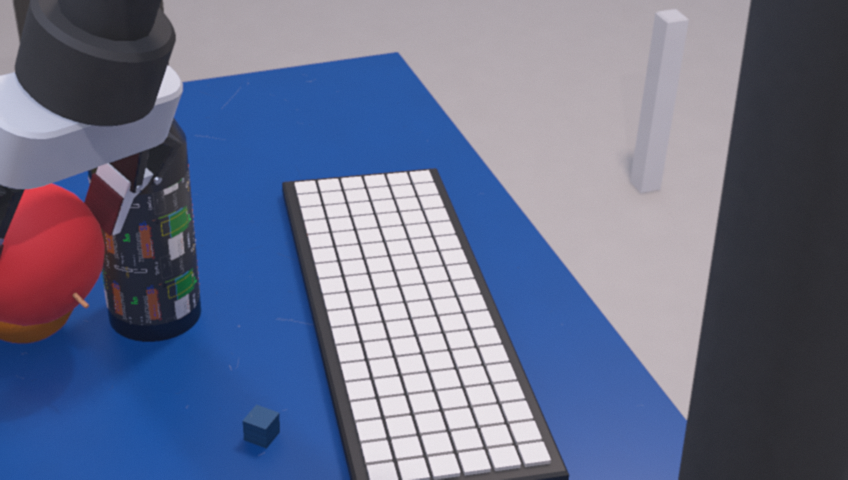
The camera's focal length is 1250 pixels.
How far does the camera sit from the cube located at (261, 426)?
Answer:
Looks like 78.3 centimetres.
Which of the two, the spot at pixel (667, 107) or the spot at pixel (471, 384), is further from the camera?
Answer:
The spot at pixel (667, 107) is more distant.
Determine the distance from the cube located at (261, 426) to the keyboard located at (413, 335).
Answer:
roughly 13.3 centimetres
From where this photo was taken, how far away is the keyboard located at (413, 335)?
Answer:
About 86.2 centimetres.
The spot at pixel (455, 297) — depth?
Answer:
Estimated at 90.2 centimetres.
